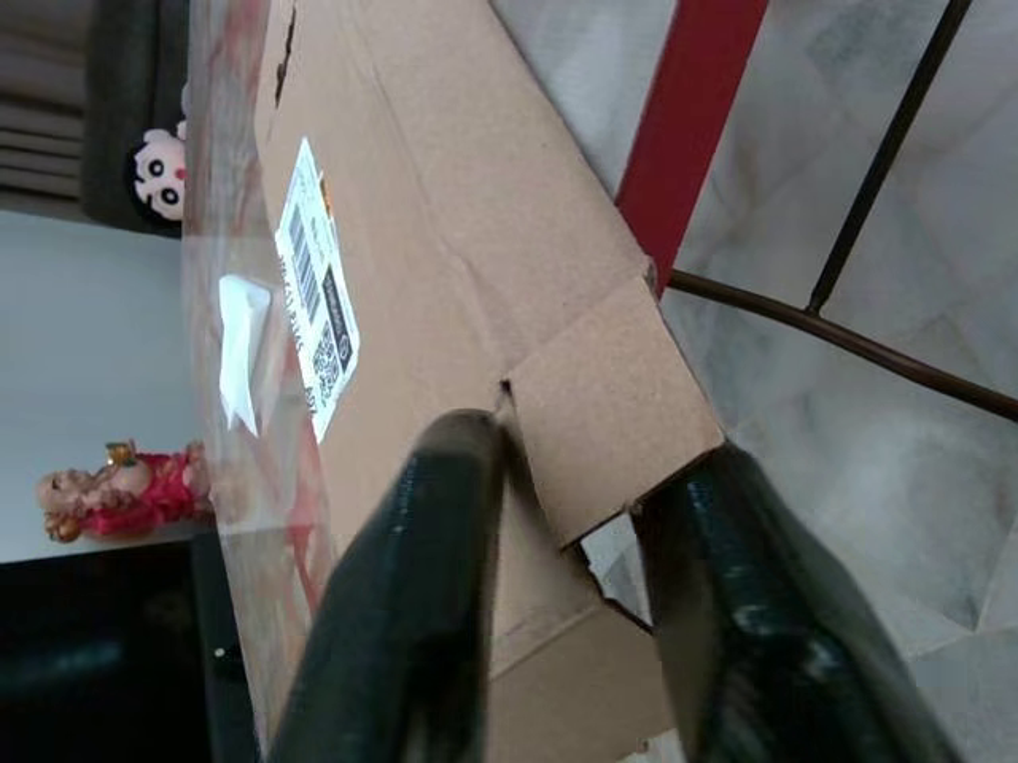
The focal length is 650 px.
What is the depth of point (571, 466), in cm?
8.3
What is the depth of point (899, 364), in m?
0.72
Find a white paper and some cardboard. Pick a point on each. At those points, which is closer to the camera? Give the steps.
White paper: at (245, 301), depth ~ 33.3 cm
Cardboard: at (497, 269), depth ~ 10.8 cm
Comparison: 10.8 < 33.3
Closer: cardboard
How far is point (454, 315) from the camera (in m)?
0.12
